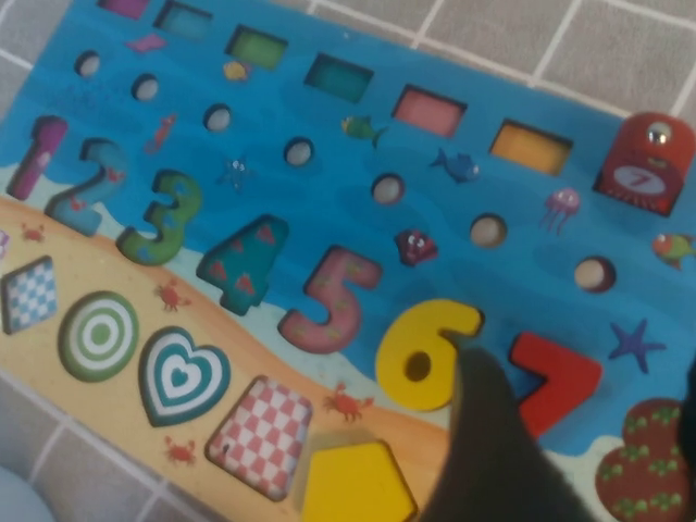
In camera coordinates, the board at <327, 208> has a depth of 0.24 m.
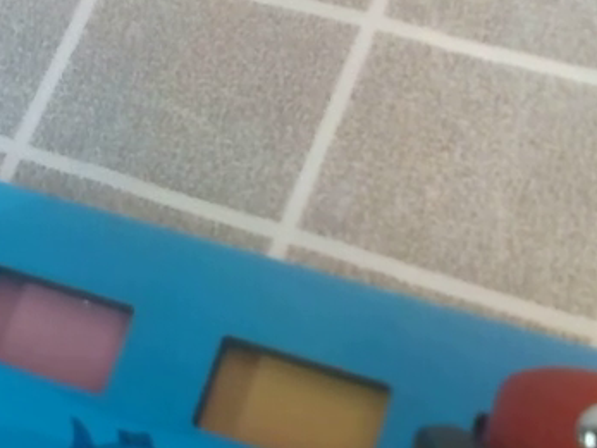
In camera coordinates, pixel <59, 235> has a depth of 0.16 m.
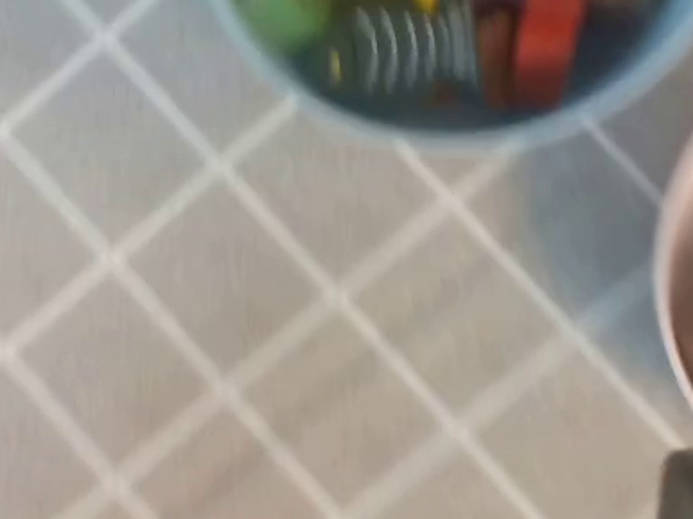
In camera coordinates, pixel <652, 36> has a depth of 0.25 m.
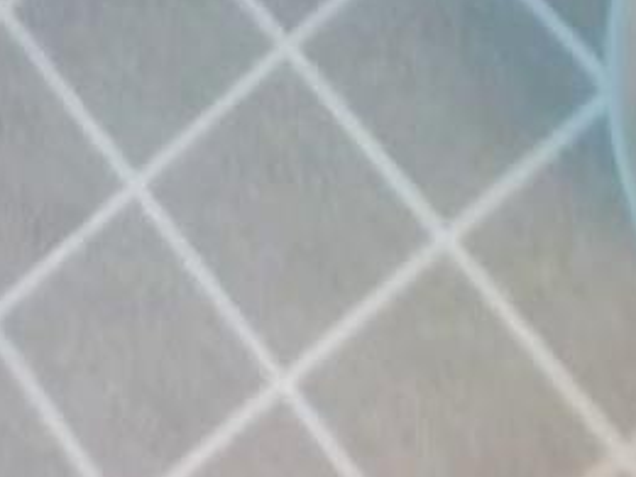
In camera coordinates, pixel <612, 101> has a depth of 0.20 m.
